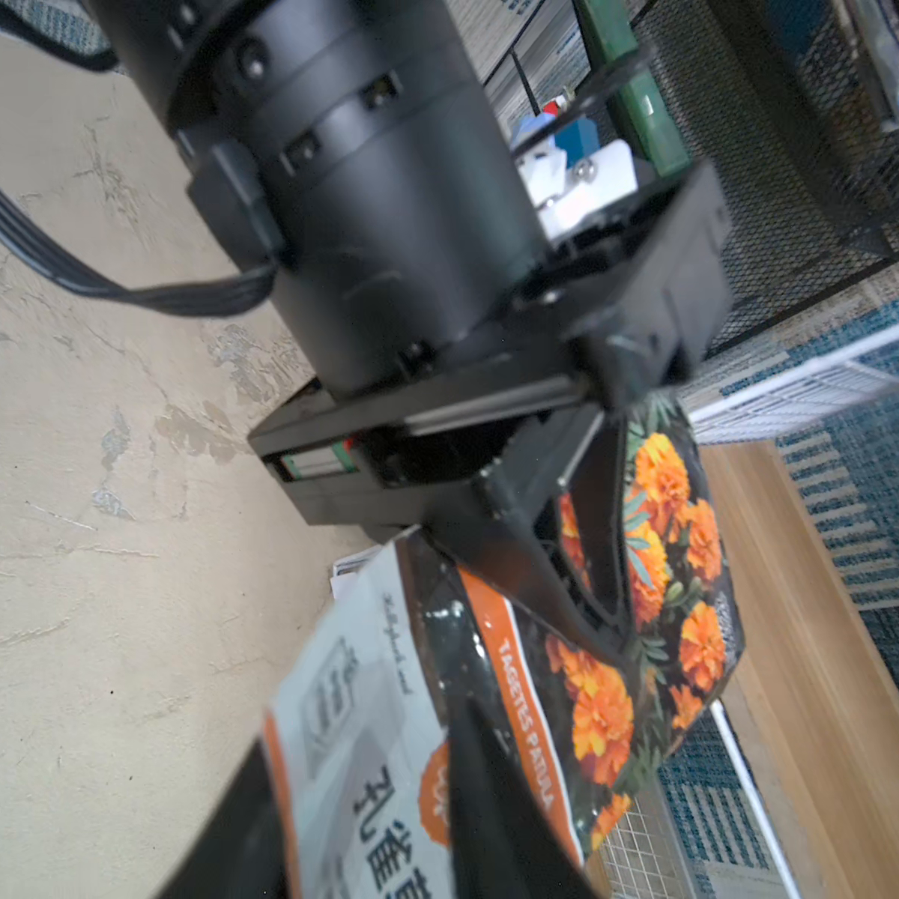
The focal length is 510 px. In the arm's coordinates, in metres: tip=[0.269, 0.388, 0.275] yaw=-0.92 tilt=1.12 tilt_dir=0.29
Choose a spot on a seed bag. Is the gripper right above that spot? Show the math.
Seed bag: pixel (687, 544)
Spot straight below the gripper: (100, 751)
Offset right in the image ≈ 0.101 m
Offset up in the image ≈ 0.052 m
Image right, in the arm's axes = (cos(yaw), sin(yaw)) = (cos(-0.92), sin(-0.92)) = (0.606, -0.796)
Image up, in the arm's axes = (-sin(yaw), cos(yaw)) = (0.796, 0.606)
Move = offset right × image right + offset up × image up = 0.101 × (0.606, -0.796) + 0.052 × (0.796, 0.606) = (0.103, -0.049) m
New position = tip + move = (0.269, 0.388) + (0.103, -0.049) = (0.372, 0.339) m
Distance to move = √(0.103² + (-0.049)²) = 0.114 m
Lined up (within 0.02 m)? 0.114 ≥ 0.02, so no
